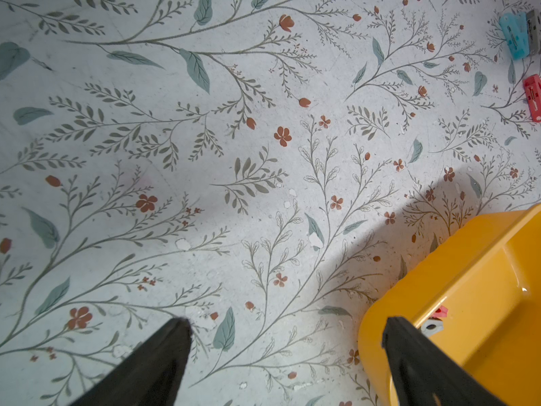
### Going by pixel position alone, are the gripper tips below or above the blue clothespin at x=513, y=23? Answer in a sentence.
In the image, the gripper tips are below the blue clothespin at x=513, y=23.

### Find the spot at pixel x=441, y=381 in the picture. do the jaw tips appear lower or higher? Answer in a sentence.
In the picture, the jaw tips appear higher than the spot at pixel x=441, y=381.

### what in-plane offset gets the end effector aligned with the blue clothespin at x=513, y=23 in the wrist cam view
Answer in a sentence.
Lining up the fingers on the blue clothespin at x=513, y=23 means moving them 0.290 m right and 0.150 m up.

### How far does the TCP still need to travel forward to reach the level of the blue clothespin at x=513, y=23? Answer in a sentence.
The axial distance from the jaws to the blue clothespin at x=513, y=23 is 0.310 m.

